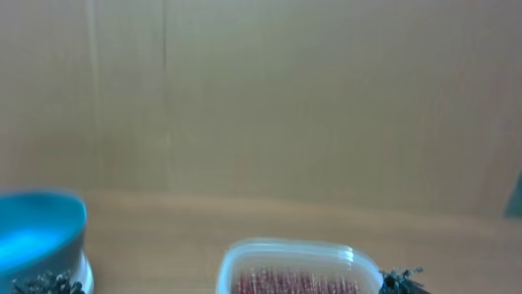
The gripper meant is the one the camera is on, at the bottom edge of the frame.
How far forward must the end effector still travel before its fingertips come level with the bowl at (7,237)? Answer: around 9.5 in
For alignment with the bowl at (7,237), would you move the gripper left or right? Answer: left
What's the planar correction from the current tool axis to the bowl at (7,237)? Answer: left by 10.6 in; down by 6.2 in
